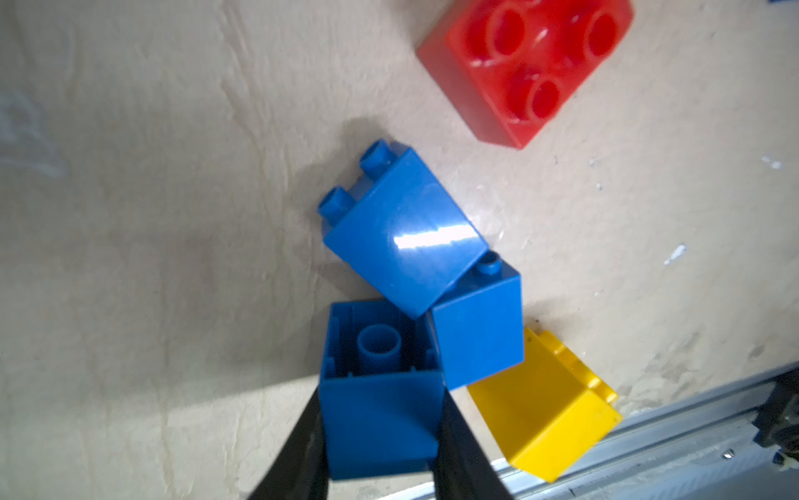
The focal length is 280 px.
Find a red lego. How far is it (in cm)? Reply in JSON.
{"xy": [509, 56], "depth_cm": 5.7}
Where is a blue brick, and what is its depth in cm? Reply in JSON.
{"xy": [475, 321], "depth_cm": 9.3}
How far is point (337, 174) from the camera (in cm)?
8.1
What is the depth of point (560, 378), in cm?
10.1
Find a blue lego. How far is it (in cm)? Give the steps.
Location: (398, 230)
Edges: (356, 271), (441, 186)
Size in the image = √((441 − 356)² + (271 − 186)²) = 120 px
Real size ≈ 3.1 cm
Depth = focal length × real size / size in the image = 280 × 3.1 / 120 = 7.2 cm
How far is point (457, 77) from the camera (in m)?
0.066
